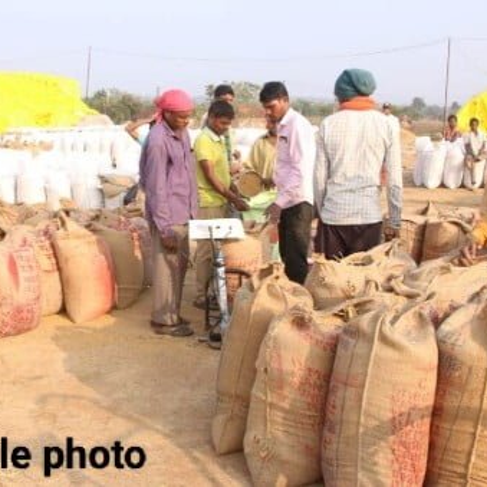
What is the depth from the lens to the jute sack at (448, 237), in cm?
462.1
